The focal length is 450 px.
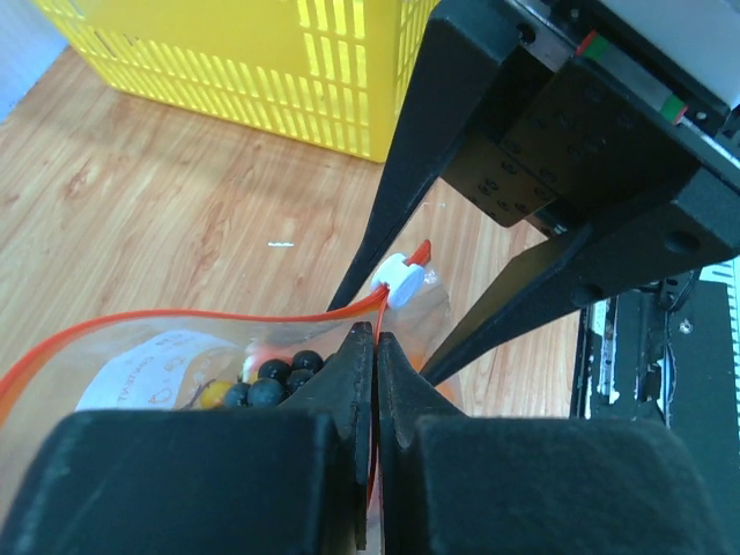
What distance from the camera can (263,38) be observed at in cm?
37.3

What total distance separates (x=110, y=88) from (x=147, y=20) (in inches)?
8.39

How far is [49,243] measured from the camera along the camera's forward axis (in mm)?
469

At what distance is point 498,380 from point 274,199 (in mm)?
290

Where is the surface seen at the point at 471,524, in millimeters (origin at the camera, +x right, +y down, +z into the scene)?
(6, 16, 30)

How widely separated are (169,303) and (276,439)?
1.450 feet

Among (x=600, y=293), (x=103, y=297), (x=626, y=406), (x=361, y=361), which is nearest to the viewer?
(x=361, y=361)

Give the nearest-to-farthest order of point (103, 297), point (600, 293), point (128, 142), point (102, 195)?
point (600, 293) < point (103, 297) < point (102, 195) < point (128, 142)

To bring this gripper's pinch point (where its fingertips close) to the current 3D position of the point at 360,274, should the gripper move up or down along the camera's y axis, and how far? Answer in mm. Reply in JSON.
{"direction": "up", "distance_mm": 21}

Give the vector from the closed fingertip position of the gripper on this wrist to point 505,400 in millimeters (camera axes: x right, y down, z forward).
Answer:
(108, 81, 227)

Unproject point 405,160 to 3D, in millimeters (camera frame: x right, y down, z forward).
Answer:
(9, -37, 138)

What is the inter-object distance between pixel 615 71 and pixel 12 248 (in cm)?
57.0

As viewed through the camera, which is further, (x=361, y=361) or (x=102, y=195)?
(x=102, y=195)

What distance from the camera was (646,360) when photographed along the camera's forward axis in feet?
1.259

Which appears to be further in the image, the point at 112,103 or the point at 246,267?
the point at 112,103

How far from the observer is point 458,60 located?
0.108 meters

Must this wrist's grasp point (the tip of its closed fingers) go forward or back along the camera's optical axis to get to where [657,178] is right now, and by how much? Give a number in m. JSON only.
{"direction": "back", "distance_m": 0.035}

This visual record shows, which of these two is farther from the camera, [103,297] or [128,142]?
[128,142]

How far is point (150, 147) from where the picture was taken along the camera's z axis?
52.2 centimetres

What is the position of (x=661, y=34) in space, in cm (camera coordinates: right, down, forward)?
(6.4, -5.5, 10.0)

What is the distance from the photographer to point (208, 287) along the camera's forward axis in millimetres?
437

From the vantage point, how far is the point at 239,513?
0.098 ft

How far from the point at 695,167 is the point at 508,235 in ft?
1.136

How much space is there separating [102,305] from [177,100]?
0.250 metres

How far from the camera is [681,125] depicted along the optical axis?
0.103m

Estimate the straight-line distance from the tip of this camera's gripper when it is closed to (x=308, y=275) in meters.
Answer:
0.297

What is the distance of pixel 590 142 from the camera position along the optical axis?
120 mm
